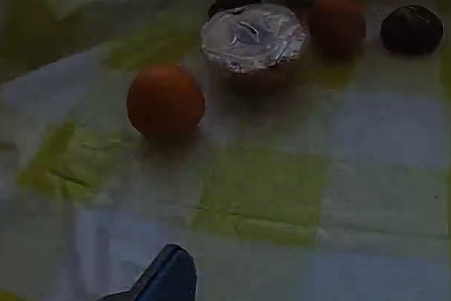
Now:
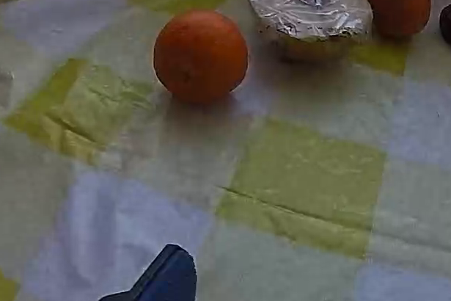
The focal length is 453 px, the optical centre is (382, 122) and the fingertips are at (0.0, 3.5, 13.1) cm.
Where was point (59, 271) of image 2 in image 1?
[70, 292]
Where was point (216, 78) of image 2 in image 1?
[180, 118]
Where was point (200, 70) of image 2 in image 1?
[164, 114]
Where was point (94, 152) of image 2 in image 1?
[89, 195]
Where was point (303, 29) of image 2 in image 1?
[247, 65]
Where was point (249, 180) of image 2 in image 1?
[215, 198]
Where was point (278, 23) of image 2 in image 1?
[225, 63]
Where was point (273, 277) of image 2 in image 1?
[237, 272]
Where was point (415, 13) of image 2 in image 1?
[351, 31]
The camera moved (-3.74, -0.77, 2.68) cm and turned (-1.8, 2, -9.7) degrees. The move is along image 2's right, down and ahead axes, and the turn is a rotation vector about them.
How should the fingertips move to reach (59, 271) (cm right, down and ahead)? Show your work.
Same point in image 1: (70, 292)
Lens distortion: large, but it mostly cancels out here
Corrected for the turn = (70, 292) rotated by (1.8, -2, 9.7) degrees = (26, 223)
Disparity in y = 223 - 271 = -48 px
Pixels from centre = 223 - 122 = 101 px
Depth = (focal length × move down - pixels from centre × move ahead) / disparity = (453 × (-0.77) - 101 × 2.68) / (-48) = (-348.81 - 270.68) / (-48) = -619.49 / (-48) = 12.9 cm
Right of the camera ≈ -11.9 cm
Down from the camera ≈ 5.5 cm
Offset = (right, down, depth) - fingertips = (-11.9, 5.5, 12.9) - (0.0, 3.5, 13.1) = (-11.9, 2.0, -0.2) cm
Between the fingers? no
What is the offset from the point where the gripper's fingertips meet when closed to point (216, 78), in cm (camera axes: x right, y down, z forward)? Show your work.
Same point in image 1: (180, 118)
Lens distortion: too large to triangulate
Depth ≈ 17.9 cm
Right of the camera ≈ -6.9 cm
Down from the camera ≈ -1.8 cm
Offset = (right, down, depth) - fingertips = (-6.9, -1.8, 17.9) - (0.0, 3.5, 13.1) = (-6.9, -5.3, 4.8) cm
Between the fingers? no
